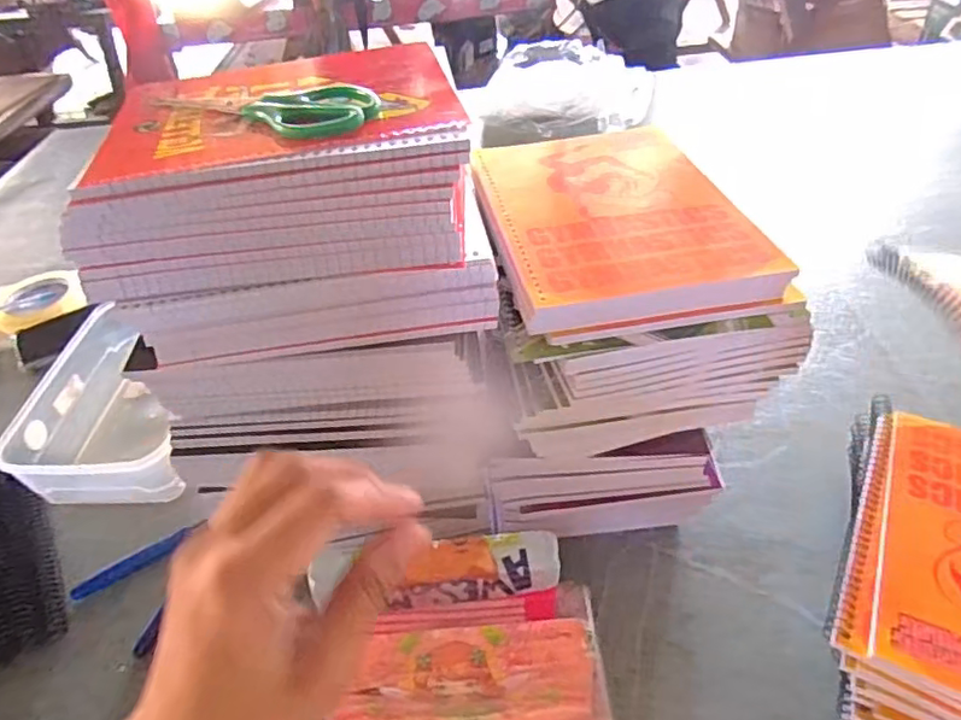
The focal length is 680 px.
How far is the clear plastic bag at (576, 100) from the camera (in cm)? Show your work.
Edges: (479, 100), (653, 75)
Physical size ≈ 31.2 cm
Apparent size = √((653 - 479)² + (100 - 75)²) = 176 px
Depth = focal length · physical size / apparent size = 680 · 31.2 / 176 = 120.5 cm
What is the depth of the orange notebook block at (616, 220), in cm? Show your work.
Edges: (519, 315), (796, 265)
Physical size ≈ 18.2 cm
Apparent size = √((796 - 519)² + (315 - 265)²) = 281 px
Depth = focal length · physical size / apparent size = 680 · 18.2 / 281 = 44.0 cm
